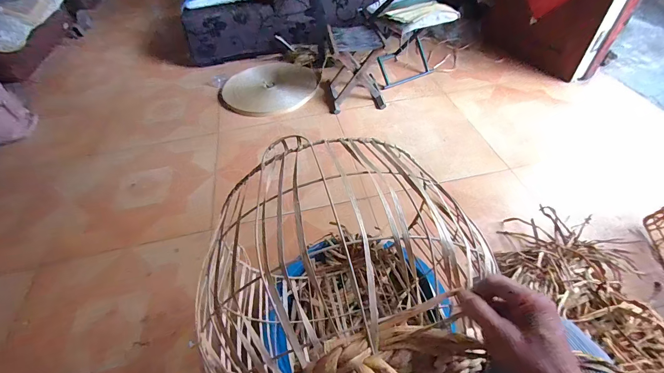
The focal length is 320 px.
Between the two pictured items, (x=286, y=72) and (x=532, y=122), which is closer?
(x=532, y=122)

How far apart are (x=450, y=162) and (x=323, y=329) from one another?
88.5cm

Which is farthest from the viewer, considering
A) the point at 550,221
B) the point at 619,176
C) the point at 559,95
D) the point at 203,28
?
the point at 203,28

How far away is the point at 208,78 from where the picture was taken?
1.827 m

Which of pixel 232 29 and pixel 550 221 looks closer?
pixel 550 221

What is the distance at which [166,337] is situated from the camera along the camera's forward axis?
902 millimetres

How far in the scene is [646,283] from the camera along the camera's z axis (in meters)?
0.900

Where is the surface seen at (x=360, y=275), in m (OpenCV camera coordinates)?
(0.082, 0.256, 0.902)

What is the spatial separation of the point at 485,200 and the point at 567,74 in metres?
1.063

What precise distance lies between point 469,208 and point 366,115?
0.664 m

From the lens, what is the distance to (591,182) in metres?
1.496

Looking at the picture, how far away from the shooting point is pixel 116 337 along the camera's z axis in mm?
891

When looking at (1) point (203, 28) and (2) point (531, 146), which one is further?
(1) point (203, 28)

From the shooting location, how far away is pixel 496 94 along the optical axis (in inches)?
61.82

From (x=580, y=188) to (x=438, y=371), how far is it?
61.31 inches

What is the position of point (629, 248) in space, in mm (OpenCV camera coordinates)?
(862, 180, 915)

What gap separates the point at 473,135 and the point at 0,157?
85.65 inches

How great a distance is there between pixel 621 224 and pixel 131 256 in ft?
5.467

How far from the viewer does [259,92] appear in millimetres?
1731

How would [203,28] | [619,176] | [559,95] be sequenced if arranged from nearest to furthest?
1. [619,176]
2. [559,95]
3. [203,28]

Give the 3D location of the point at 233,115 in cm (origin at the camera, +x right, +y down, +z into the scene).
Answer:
(-50.4, -36.3, 162.0)

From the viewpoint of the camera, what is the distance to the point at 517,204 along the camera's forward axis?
1.145 meters

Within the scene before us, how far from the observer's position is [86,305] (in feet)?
3.173
